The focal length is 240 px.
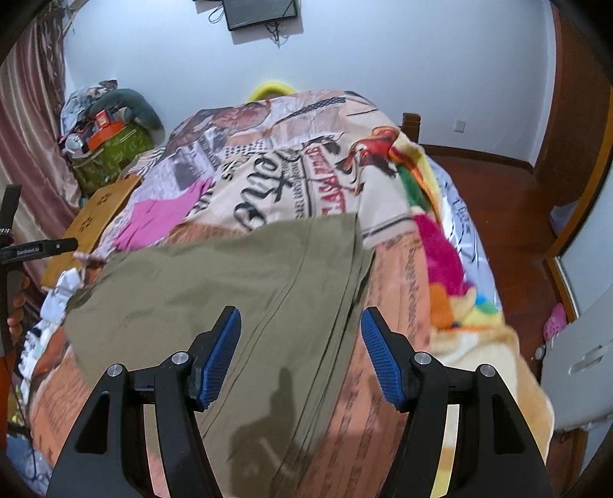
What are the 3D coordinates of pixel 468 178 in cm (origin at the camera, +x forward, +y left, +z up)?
(120.9, -110.8, 49.5)

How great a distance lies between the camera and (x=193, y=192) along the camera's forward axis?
0.461 metres

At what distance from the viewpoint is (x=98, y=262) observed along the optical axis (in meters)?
0.377

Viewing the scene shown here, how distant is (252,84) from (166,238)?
1292 millimetres

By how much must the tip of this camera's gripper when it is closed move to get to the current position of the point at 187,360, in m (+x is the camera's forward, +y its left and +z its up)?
(-0.060, 0.040, 0.000)

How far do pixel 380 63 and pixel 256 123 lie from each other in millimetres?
1013

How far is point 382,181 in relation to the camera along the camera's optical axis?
333 millimetres

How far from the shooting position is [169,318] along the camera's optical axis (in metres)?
0.199

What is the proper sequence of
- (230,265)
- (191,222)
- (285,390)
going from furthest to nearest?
(191,222) → (230,265) → (285,390)

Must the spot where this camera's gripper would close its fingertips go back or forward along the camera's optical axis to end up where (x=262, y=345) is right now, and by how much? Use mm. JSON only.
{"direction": "forward", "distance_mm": 73}

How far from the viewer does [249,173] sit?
40.7 cm

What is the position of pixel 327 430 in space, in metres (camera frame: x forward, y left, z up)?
(0.157, -0.023, -0.147)

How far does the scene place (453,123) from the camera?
3.910 feet

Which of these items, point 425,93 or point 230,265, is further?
point 425,93

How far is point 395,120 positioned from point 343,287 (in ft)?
4.840

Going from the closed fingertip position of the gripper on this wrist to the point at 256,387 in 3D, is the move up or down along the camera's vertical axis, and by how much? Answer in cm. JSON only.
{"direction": "down", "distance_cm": 7.4}

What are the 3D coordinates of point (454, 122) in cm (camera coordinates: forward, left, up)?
(117.8, -106.6, 90.4)

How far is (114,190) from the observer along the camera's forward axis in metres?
0.695

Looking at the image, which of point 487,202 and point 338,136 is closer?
point 338,136

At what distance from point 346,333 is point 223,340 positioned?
0.171 meters

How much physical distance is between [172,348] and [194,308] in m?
0.052

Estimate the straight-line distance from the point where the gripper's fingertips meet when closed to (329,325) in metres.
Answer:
0.108

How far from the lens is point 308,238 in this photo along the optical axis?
0.303 meters

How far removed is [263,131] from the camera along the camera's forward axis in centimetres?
59.4

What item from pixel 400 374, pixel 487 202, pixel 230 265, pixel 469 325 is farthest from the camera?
pixel 487 202

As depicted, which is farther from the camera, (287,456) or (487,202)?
(487,202)

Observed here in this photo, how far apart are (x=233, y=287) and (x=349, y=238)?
0.502 feet
